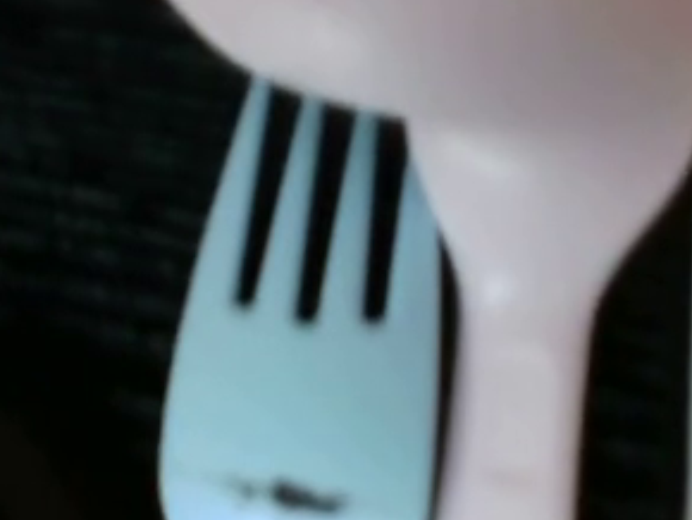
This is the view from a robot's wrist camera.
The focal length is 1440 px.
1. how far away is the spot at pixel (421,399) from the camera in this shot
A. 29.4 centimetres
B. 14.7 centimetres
B.
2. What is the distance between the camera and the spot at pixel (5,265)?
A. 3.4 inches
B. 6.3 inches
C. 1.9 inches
B.
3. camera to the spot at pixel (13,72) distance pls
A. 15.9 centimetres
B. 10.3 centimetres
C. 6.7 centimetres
A.
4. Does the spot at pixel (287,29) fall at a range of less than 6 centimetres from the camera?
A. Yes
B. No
B.
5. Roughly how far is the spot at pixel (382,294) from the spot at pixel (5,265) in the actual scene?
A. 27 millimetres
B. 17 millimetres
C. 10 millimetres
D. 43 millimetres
D.
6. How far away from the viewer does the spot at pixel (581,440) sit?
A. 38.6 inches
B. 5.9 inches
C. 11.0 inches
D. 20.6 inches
B.
